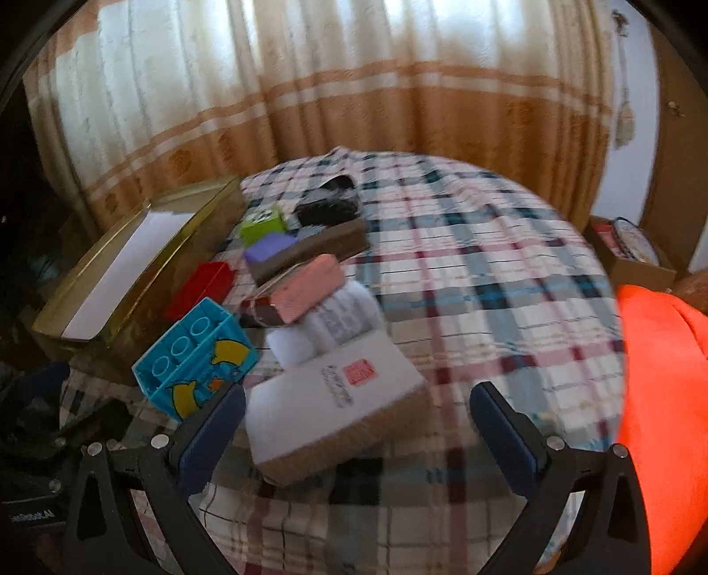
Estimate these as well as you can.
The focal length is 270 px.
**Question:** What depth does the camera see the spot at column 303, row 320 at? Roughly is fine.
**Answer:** Roughly 126 mm.

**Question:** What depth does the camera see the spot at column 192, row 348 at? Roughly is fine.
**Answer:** Roughly 123 mm.

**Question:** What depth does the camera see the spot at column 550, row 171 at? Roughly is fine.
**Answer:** Roughly 514 mm.

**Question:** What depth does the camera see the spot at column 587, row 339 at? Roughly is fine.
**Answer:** Roughly 117 mm.

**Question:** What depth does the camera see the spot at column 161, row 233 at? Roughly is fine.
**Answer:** Roughly 306 mm.

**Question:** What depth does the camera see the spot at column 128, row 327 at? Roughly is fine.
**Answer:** Roughly 134 mm.

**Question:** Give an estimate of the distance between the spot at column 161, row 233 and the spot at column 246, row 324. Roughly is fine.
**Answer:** Roughly 266 mm.

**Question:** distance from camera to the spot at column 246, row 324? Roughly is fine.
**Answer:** Roughly 180 mm.

